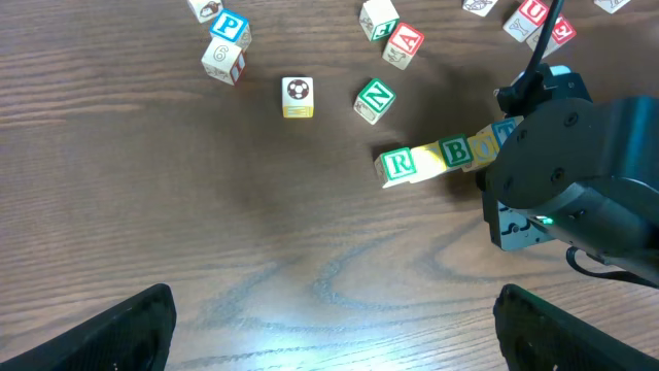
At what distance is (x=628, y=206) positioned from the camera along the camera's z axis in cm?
12.7

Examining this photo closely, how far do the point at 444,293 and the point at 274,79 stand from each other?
0.921 ft

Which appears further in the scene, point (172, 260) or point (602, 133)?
point (172, 260)

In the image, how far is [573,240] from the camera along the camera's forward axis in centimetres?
15.2

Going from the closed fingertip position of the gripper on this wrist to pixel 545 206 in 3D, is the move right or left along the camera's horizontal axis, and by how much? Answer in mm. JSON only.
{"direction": "right", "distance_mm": 95}

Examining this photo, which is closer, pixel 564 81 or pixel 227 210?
pixel 564 81

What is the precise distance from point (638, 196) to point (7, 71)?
0.499 m

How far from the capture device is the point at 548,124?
0.163 m

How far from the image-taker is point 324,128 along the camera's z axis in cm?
35.2

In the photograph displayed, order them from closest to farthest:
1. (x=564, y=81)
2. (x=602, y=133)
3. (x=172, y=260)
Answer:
(x=602, y=133), (x=564, y=81), (x=172, y=260)

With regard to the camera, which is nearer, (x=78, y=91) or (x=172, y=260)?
(x=172, y=260)

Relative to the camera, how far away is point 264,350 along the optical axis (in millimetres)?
305

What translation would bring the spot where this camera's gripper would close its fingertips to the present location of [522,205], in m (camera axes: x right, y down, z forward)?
(0.091, -0.024, 0.063)

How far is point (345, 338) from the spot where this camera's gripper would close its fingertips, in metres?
0.245

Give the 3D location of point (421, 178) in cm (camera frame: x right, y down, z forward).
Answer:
(8.9, -0.7, 33.4)

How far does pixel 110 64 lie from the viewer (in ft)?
1.125

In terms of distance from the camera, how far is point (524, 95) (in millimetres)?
240

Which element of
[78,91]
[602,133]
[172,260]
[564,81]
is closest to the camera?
[602,133]

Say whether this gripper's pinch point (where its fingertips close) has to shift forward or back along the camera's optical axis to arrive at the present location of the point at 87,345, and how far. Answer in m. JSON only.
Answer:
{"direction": "back", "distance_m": 0.028}

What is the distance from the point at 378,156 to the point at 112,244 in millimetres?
265

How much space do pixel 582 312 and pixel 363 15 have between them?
1.271ft

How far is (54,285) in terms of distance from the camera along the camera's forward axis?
29.8cm

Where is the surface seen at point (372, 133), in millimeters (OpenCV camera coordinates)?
(42, -56, 356)

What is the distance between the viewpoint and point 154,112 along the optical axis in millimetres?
338

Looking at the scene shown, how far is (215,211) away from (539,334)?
11.74 inches

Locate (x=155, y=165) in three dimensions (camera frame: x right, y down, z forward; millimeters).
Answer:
(-174, -20, 328)

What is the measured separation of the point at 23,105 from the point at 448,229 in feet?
1.451
